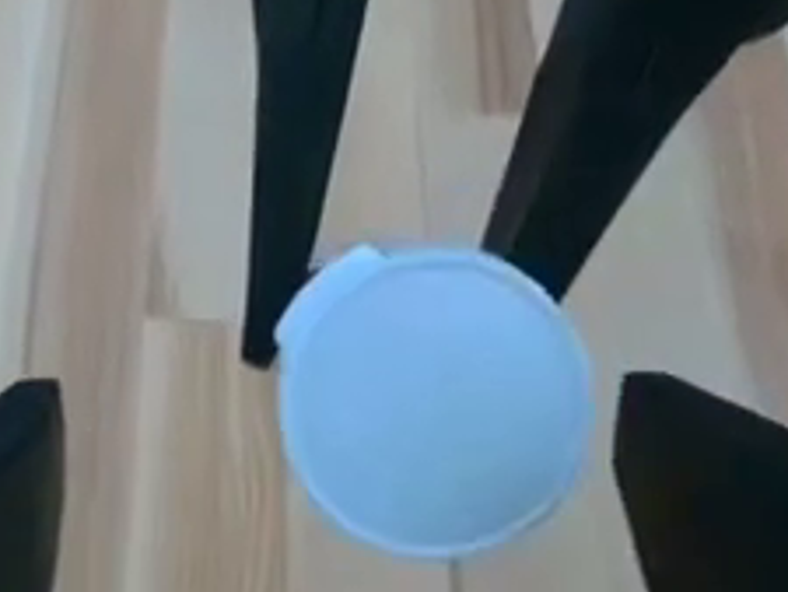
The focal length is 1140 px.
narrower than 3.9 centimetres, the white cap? yes
